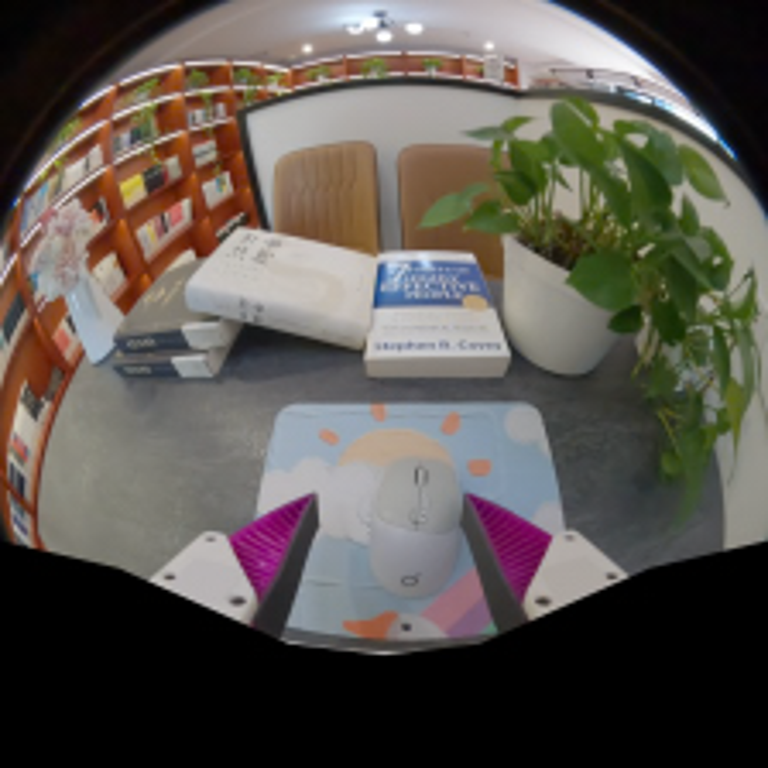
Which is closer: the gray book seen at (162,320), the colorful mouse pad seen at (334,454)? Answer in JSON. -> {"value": "colorful mouse pad"}
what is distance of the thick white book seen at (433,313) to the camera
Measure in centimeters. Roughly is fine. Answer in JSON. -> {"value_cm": 32}
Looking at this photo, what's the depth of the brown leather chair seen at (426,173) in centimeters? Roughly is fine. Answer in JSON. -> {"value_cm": 67}
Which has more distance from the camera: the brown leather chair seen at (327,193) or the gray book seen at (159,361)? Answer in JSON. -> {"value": "brown leather chair"}
